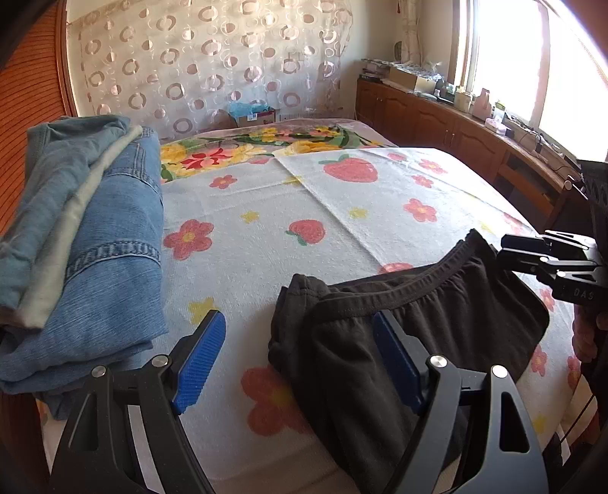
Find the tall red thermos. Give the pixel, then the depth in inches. Not in the image.
Report the depth value at point (455, 102). (in inches) 45.8 in.
Does this frame include the bed? Yes.
